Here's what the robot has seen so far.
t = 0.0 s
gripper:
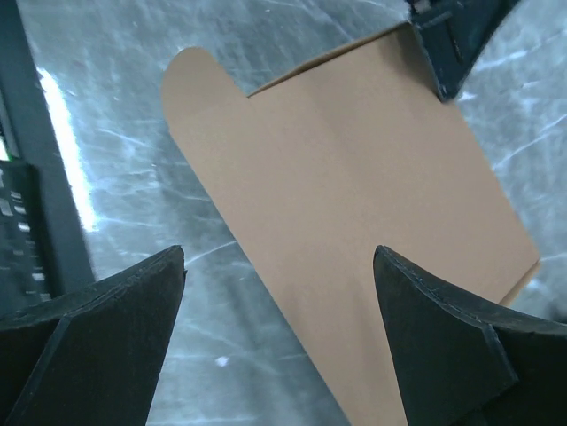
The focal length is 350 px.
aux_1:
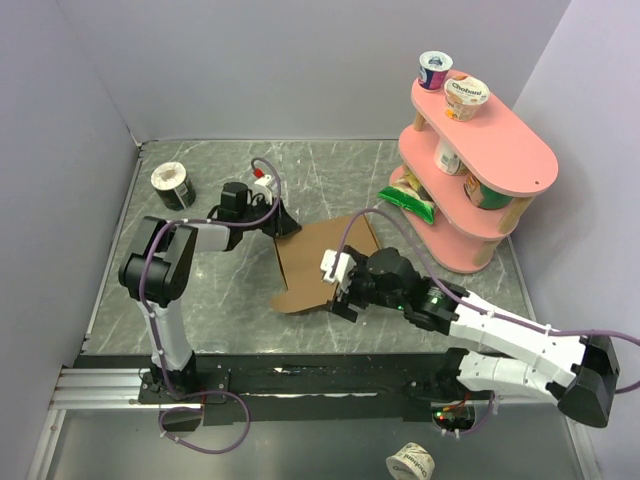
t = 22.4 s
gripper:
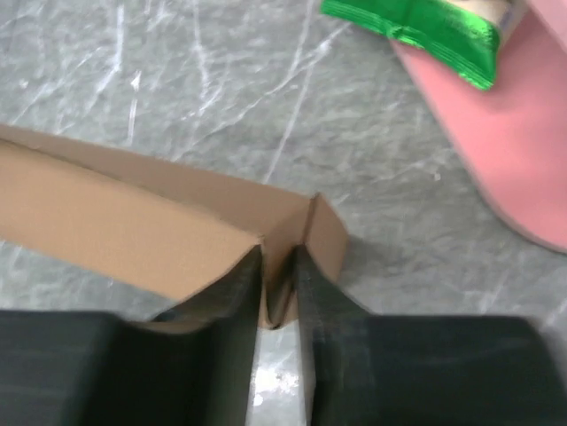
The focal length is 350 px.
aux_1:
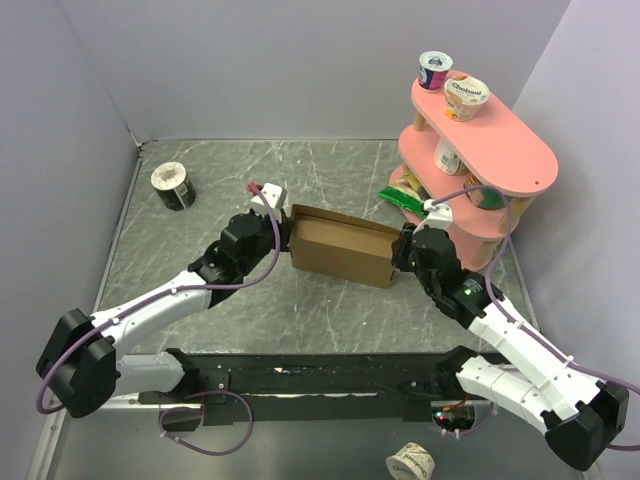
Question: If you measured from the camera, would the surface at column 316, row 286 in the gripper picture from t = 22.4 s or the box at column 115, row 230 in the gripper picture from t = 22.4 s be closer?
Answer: The surface at column 316, row 286 in the gripper picture from t = 22.4 s.

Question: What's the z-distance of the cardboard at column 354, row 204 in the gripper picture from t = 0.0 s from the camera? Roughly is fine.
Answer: About 26 cm.

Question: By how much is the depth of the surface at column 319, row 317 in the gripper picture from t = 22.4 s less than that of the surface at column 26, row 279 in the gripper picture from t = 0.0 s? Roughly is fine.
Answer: 18 cm.

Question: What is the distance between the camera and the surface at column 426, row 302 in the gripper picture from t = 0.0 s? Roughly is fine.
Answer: About 9 cm.

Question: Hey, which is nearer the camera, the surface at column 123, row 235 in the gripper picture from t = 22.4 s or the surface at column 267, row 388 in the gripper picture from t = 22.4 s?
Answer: The surface at column 123, row 235 in the gripper picture from t = 22.4 s.

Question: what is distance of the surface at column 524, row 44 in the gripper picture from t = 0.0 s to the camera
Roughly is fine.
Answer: About 44 cm.

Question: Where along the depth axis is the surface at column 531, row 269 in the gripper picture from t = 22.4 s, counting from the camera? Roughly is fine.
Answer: About 29 cm.

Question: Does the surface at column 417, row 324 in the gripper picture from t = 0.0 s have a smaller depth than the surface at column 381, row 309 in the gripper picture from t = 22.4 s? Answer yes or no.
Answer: Yes.

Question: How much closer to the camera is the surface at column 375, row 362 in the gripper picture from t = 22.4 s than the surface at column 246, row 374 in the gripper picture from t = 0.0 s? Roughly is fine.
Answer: 26 cm.

